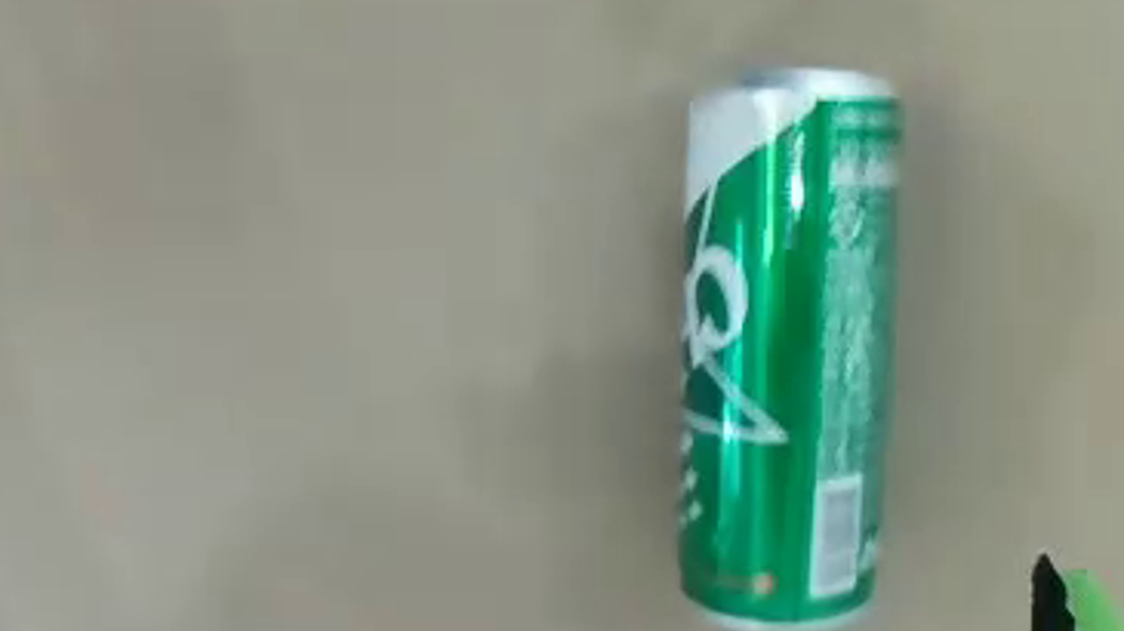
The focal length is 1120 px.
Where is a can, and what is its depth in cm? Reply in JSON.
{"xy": [789, 355], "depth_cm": 22.5}
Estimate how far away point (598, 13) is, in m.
0.255
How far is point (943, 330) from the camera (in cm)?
27.9
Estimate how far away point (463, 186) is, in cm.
25.5
